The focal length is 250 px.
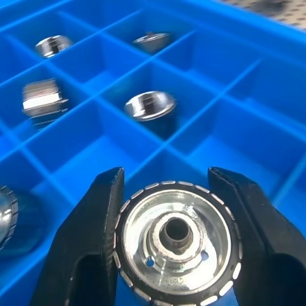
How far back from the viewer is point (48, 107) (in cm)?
15.6

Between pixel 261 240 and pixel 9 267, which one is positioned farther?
pixel 9 267

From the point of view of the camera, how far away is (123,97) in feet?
0.569

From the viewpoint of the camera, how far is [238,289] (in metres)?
0.075

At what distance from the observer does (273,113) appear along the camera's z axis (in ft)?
0.613

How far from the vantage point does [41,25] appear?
213 millimetres

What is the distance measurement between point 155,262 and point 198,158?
0.330 ft

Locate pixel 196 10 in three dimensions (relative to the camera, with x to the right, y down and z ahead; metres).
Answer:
(0.032, -0.107, 0.188)

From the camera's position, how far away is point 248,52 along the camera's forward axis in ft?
0.583

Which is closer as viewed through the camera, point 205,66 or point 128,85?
point 128,85

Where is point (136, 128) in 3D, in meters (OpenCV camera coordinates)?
(-0.010, -0.014, 0.140)

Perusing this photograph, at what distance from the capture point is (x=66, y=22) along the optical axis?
21.8 centimetres

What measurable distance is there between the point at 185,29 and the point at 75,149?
13.1 centimetres

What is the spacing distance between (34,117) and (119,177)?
0.092 m

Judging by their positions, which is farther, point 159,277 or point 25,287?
point 25,287

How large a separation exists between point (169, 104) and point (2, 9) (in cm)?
15.6

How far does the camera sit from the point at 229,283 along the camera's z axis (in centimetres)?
7.1
